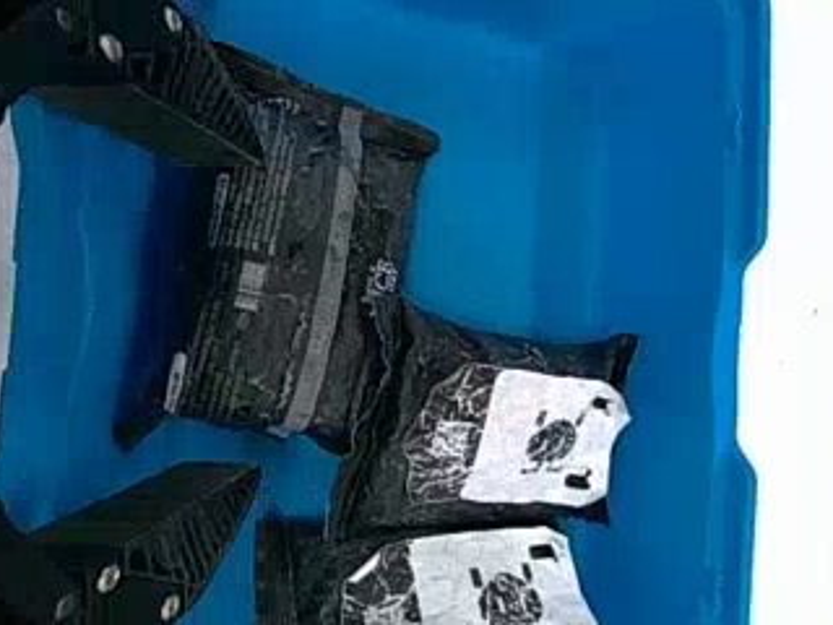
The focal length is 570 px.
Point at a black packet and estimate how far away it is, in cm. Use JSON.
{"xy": [423, 438], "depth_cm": 19.6}
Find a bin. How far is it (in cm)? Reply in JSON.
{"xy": [592, 97], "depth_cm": 26.9}
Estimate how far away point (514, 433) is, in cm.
20.7
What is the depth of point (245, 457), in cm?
20.7
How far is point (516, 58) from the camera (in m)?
0.261
